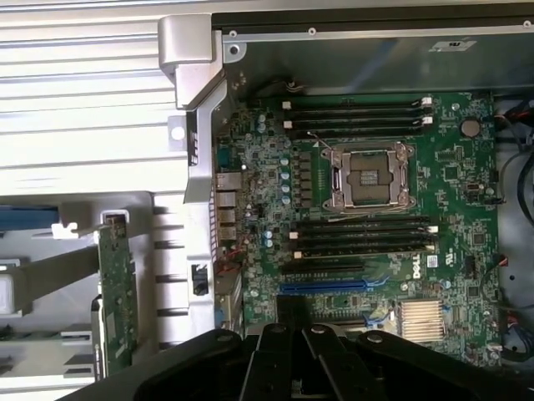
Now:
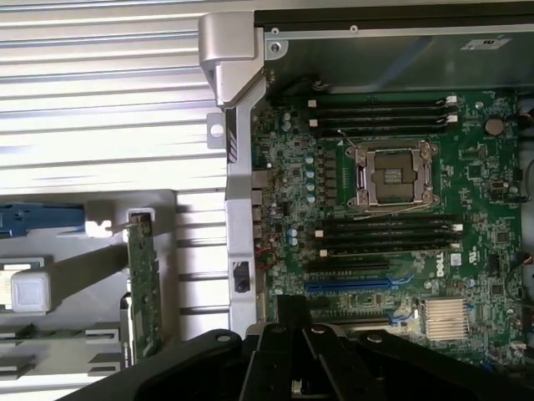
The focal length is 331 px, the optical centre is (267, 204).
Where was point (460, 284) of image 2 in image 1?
[436, 286]
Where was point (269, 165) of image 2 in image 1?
[243, 167]
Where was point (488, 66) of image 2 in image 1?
[459, 68]
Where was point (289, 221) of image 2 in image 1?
[264, 223]
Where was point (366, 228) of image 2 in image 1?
[342, 230]
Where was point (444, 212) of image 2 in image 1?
[420, 214]
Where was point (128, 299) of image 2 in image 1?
[99, 301]
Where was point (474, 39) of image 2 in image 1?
[439, 41]
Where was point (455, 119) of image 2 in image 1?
[430, 121]
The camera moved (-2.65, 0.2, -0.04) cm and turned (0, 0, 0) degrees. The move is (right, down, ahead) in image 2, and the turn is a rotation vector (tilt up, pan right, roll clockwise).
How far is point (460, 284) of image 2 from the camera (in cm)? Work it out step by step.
In image 1: (436, 286)
Lens distortion: small
With the camera's turn undone = (436, 286) rotated by (0, 0, 0) degrees = (436, 286)
Parallax in x = 436 - 460 = -24 px
Pixels from centre = 436 - 267 = 169 px
Depth = (focal length * move right - pixels from centre * move ahead) / parallax = (331 * (-2.65) - 169 * (-0.04)) / (-24) = (-877.15 - (-6.76)) / (-24) = -870.39 / (-24) = 36.3 cm
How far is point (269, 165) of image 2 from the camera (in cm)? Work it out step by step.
In image 1: (243, 167)
Lens distortion: small
With the camera's turn undone = (243, 167) rotated by (0, 0, 0) degrees = (243, 167)
Parallax in x = 243 - 269 = -26 px
Pixels from centre = 243 - 267 = -24 px
Depth = (focal length * move right - pixels from centre * move ahead) / parallax = (331 * (-2.65) - (-24) * (-0.04)) / (-26) = (-877.15 - 0.96) / (-26) = -878.11 / (-26) = 33.8 cm
